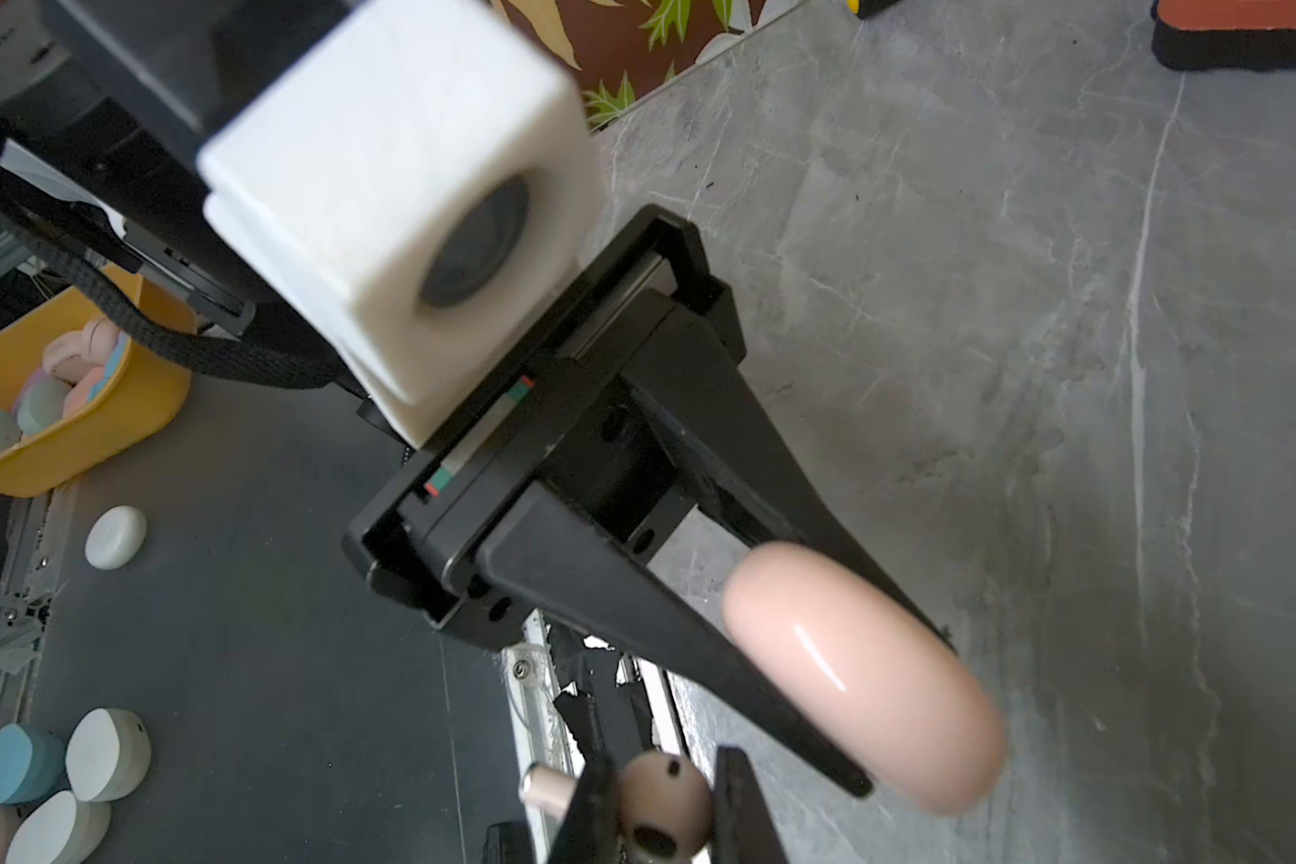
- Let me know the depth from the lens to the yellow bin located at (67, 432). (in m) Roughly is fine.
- 0.53 metres.
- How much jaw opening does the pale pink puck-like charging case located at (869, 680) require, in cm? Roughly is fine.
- 2 centimetres.
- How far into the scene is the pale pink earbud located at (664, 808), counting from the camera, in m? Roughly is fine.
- 0.09 metres.
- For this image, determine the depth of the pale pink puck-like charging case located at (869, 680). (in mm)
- 94 millimetres.
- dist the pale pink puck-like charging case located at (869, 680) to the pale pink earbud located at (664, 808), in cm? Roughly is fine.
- 4 centimetres.
